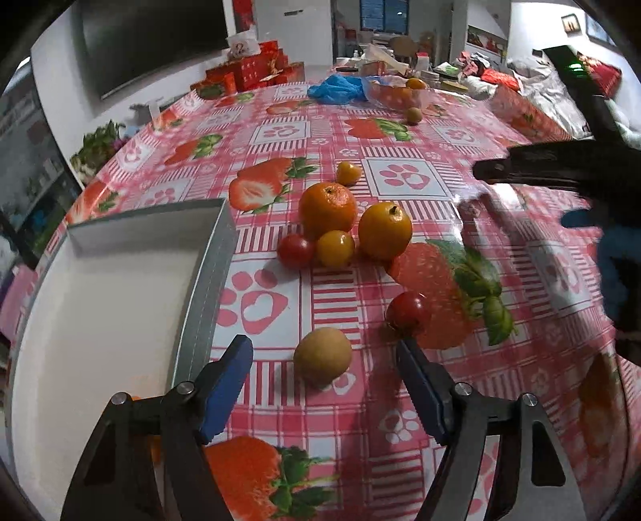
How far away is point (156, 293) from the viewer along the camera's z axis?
146 millimetres

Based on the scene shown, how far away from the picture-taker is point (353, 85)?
14.38 inches

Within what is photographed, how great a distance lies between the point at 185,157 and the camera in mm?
270

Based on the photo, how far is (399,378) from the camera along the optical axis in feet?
0.375

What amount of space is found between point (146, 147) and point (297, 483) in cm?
46.6

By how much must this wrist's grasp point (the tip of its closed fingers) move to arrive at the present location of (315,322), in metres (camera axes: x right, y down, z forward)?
(-0.004, -0.008, 0.004)

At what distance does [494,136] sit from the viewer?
29.9 cm

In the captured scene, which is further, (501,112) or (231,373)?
(501,112)

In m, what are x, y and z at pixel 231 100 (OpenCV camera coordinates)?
(-0.202, -0.385, 0.423)

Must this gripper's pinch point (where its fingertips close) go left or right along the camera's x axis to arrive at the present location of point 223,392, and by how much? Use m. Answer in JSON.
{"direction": "left", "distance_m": 0.035}

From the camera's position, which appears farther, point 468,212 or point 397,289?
point 468,212

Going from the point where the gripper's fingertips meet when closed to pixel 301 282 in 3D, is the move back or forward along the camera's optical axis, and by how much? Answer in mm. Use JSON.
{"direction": "forward", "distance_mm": 20}

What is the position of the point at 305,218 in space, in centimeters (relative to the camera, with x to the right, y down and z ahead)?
(-1.1, -3.6, 15.6)

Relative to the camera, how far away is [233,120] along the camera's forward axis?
33.8 cm

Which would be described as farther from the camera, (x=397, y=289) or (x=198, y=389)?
(x=397, y=289)

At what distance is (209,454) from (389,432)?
0.303ft

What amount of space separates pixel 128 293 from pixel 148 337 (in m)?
0.049

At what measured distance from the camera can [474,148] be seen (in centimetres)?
26.0

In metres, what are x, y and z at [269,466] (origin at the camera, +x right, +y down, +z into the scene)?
(-0.026, 0.093, 0.091)

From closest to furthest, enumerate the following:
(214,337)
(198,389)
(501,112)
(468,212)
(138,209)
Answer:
1. (198,389)
2. (214,337)
3. (138,209)
4. (468,212)
5. (501,112)

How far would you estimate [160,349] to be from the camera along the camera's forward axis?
0.402 ft

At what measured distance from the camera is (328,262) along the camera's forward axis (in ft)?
0.467

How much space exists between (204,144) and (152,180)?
91mm

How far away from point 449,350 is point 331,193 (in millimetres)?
117

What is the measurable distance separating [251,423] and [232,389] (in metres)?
0.036

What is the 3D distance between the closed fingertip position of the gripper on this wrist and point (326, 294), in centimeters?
2.7

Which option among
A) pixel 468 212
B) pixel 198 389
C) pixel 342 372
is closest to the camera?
pixel 198 389
